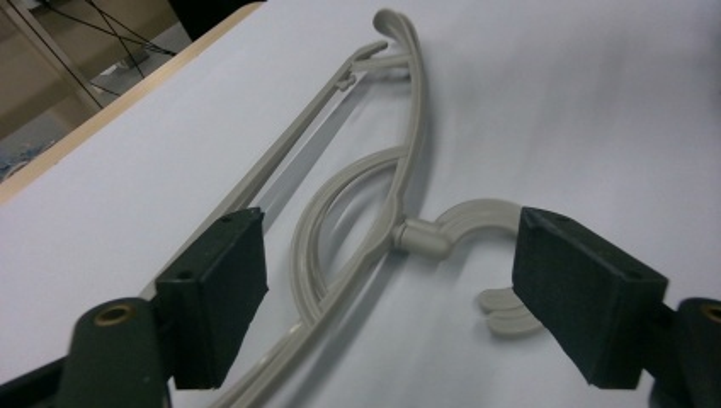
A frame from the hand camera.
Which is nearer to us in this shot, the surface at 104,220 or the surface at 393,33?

The surface at 104,220.

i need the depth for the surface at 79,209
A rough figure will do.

Approx. 0.29 m.

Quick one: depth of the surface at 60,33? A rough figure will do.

Approx. 1.27 m.

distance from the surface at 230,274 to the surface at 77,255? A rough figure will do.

Approx. 0.24 m.

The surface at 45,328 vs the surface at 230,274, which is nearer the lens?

The surface at 230,274.

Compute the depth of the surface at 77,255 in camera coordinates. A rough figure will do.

Approx. 0.25 m.

